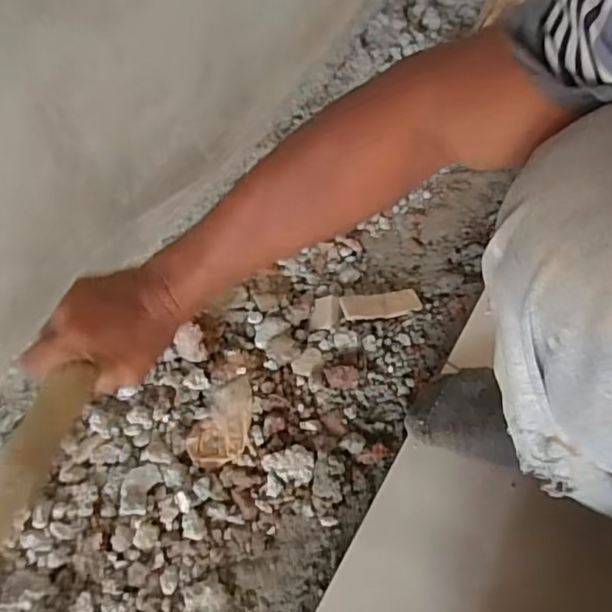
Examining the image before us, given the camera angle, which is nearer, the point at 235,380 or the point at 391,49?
the point at 235,380

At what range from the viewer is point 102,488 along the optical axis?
579 mm

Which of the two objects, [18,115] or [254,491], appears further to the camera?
[254,491]

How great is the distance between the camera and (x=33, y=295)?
0.513 metres

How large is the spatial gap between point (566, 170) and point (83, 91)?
368mm

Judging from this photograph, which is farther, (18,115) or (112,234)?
(112,234)

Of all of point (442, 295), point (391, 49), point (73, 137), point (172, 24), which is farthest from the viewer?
point (391, 49)

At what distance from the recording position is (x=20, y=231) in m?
0.474

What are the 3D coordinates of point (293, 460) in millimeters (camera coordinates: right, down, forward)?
(-12, 154, 586)

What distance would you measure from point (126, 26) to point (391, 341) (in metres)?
0.412

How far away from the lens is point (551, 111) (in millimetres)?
285

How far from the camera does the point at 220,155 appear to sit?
0.693 metres

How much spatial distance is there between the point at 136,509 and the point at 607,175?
1.656 ft

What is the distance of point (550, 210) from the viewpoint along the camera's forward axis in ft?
0.794

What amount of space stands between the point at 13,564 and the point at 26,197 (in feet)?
1.078

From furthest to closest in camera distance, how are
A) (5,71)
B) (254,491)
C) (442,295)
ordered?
1. (442,295)
2. (254,491)
3. (5,71)

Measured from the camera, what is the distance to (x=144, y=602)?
52.8cm

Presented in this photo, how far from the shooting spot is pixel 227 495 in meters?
0.582

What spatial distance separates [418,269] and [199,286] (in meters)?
0.373

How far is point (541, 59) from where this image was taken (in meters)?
0.271

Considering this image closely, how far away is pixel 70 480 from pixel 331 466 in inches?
9.96

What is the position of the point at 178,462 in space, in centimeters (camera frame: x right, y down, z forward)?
(-12.7, 15.7, 59.4)

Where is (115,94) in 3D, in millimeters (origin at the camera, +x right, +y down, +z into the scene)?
(-156, -174, 493)
